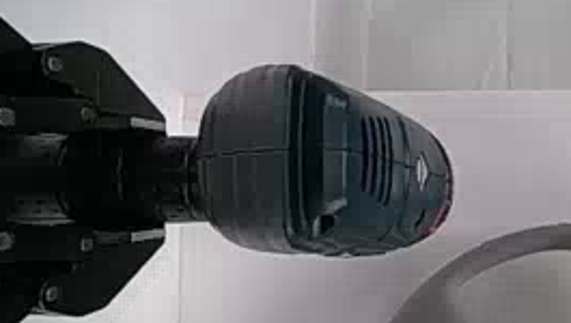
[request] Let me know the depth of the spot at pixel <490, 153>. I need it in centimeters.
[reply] 34.4 centimeters
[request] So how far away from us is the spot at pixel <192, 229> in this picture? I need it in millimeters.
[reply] 392 millimeters
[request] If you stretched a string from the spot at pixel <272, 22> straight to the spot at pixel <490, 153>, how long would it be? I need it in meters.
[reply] 0.433 meters
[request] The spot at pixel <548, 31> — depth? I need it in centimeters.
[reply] 88.7 centimeters
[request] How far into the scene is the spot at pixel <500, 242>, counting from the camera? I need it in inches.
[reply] 10.8 inches
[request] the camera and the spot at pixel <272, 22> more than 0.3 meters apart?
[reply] Yes
